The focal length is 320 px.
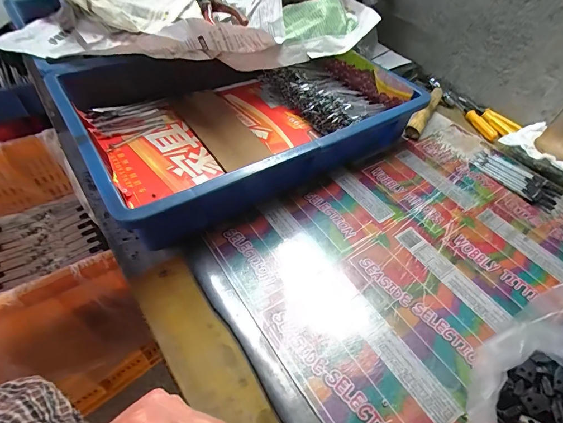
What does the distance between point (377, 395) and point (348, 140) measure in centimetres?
26.4

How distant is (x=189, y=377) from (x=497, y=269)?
1.112 feet

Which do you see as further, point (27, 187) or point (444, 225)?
point (27, 187)

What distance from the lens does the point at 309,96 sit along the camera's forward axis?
1.641 feet

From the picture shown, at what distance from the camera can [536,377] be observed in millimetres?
273

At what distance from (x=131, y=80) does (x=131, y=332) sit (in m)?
0.419

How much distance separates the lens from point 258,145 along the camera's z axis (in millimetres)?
474

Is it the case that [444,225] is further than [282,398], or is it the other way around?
[444,225]

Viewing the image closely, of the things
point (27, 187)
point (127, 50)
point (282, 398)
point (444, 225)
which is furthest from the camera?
point (27, 187)

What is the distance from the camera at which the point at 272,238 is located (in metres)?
0.368

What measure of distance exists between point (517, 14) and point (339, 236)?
44.2 centimetres

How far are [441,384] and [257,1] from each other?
0.567 meters

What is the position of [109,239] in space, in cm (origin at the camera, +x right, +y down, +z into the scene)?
(-18.7, 3.0, 35.4)

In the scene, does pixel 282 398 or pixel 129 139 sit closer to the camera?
pixel 282 398

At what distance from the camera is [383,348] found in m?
0.292

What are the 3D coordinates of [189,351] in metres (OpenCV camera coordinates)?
(-0.079, 0.120, 0.279)

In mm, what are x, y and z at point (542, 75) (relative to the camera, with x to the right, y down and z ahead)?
(397, -207, 491)

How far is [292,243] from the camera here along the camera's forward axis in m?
0.364

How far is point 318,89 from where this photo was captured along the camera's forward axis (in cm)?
49.0

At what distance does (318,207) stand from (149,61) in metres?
0.319

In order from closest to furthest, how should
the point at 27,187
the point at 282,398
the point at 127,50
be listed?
the point at 282,398, the point at 127,50, the point at 27,187

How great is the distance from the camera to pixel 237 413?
9.88 inches

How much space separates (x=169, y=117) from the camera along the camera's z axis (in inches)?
19.11
